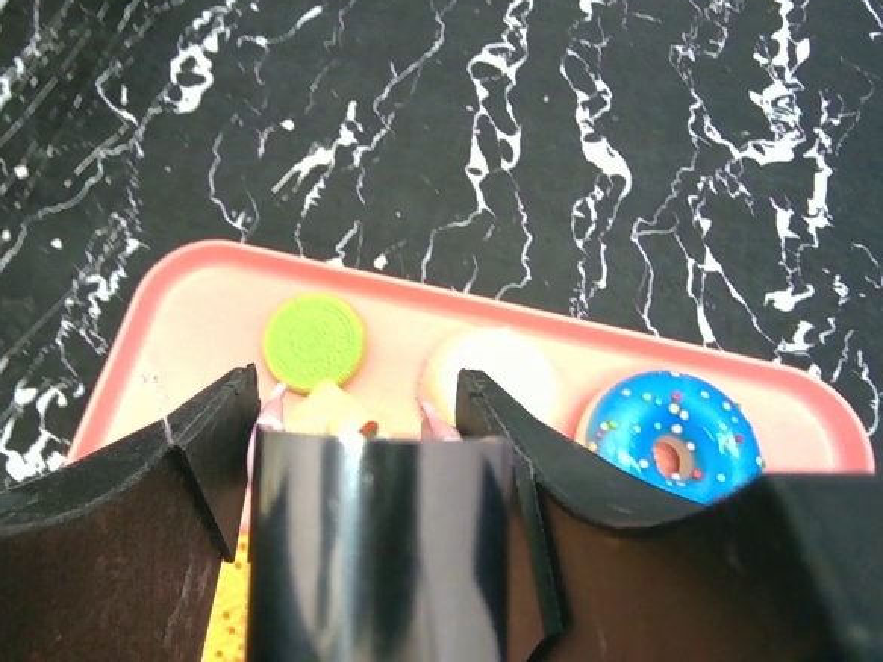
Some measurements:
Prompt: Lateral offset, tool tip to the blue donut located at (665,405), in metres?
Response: About 0.111 metres to the right.

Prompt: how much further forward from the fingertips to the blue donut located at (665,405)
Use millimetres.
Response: 42 millimetres or so.

